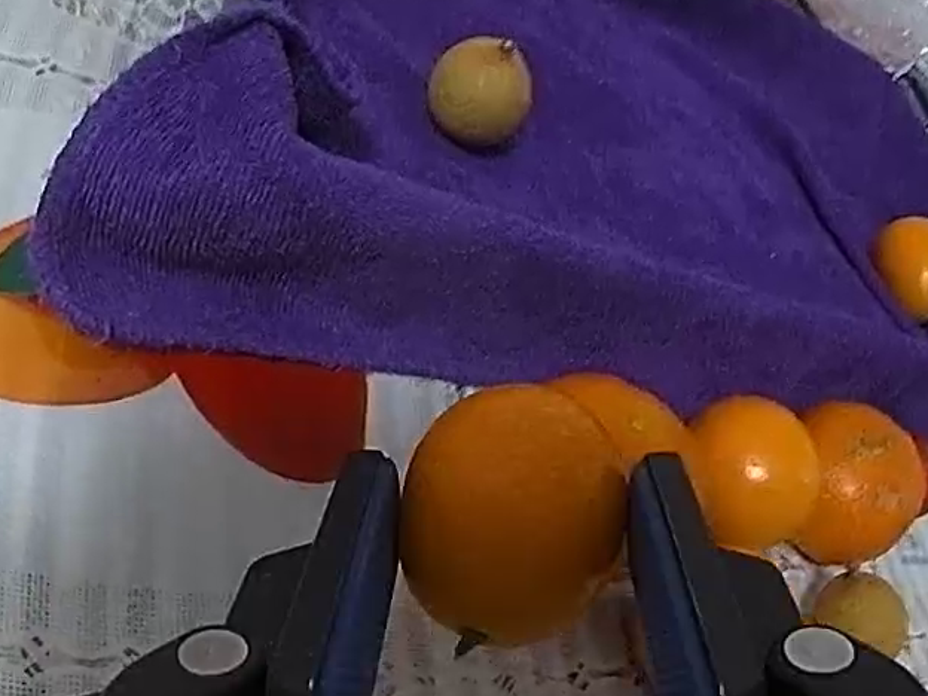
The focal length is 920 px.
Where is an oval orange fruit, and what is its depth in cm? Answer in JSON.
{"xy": [513, 491], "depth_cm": 10.8}
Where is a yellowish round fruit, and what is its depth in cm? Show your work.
Position in the image: (481, 89)
Opposite edges: (480, 36), (480, 149)
Size in the image = 149 - 36 = 113 px
Actual size ≈ 2.8 cm
Distance from the camera = focal length × actual size / size in the image = 920 × 2.8 / 113 = 22.8 cm
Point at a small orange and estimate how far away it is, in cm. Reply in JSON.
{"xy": [753, 458], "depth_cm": 18.1}
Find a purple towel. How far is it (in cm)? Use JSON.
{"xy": [695, 189], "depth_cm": 29.0}
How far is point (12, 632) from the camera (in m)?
0.105
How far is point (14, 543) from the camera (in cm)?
11.3
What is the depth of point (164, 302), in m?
0.145
